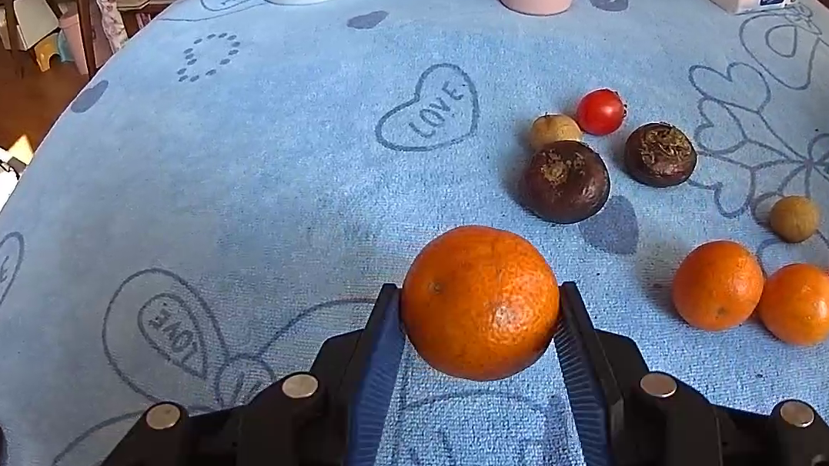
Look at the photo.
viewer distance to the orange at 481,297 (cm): 10.1
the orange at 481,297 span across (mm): 37
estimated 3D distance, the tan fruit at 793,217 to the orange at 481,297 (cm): 19.5
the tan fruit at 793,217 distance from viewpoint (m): 0.207
